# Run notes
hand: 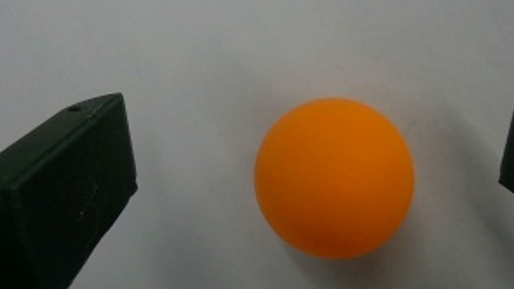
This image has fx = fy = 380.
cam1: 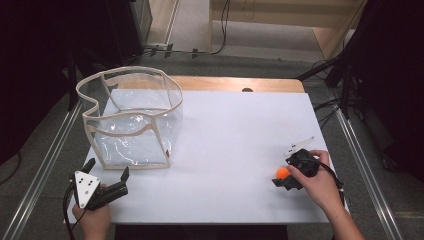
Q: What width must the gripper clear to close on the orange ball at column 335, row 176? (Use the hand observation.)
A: Looks like 0.039 metres.
